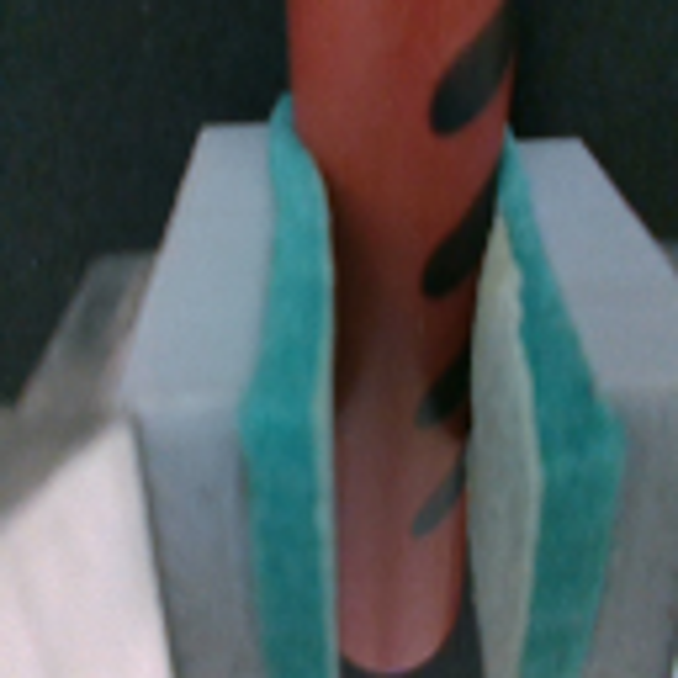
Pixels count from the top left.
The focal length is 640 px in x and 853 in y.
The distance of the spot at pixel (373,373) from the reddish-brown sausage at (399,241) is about 0.012 m.
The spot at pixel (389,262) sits 0.064 m from the camera.
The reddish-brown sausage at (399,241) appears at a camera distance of 0.063 m.
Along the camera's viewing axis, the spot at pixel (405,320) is 0.066 m out.
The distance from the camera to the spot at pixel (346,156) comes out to 0.061 m.
